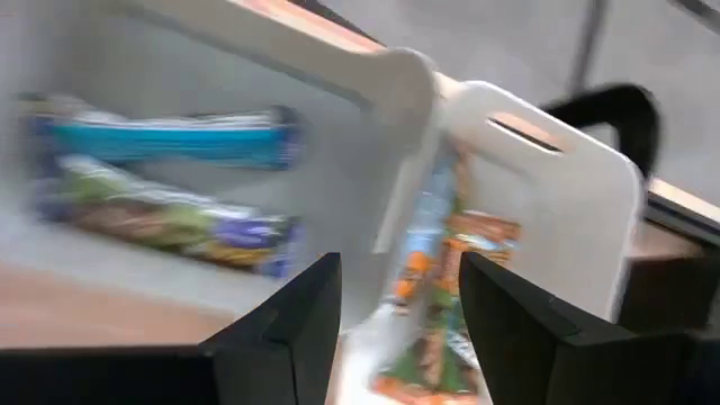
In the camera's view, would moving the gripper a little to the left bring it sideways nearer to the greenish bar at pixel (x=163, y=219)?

yes

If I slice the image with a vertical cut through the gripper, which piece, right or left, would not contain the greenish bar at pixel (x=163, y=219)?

right

